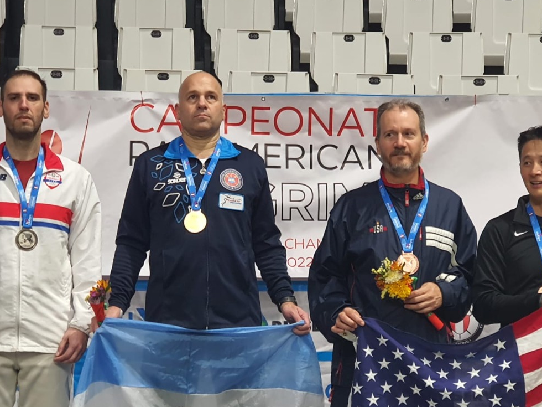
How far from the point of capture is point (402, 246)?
3.56m

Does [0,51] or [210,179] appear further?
[0,51]

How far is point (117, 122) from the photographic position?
4995 mm

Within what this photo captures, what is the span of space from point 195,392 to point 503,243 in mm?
1462

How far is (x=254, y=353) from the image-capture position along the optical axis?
3.55 m

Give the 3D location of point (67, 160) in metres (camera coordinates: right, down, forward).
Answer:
(-0.92, -0.20, 3.81)

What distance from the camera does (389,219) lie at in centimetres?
363

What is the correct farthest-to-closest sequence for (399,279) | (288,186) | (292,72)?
(292,72) → (288,186) → (399,279)

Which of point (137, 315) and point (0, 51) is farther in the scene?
point (0, 51)

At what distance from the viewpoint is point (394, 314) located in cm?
354

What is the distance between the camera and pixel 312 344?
3.64m

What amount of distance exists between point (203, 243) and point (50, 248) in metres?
0.67

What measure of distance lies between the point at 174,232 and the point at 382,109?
3.55ft

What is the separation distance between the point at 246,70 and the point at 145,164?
136 inches

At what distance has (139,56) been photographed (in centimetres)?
726

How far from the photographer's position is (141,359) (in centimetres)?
348

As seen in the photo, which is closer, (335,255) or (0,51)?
(335,255)

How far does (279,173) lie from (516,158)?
1429 millimetres

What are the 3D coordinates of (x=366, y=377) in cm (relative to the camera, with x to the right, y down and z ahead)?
(39, 71, 345)

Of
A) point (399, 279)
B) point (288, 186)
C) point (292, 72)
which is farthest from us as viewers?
point (292, 72)

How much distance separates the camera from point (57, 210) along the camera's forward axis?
142 inches

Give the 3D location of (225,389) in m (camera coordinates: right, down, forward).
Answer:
(-0.19, 0.78, 3.54)

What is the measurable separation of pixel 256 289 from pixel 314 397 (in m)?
0.53
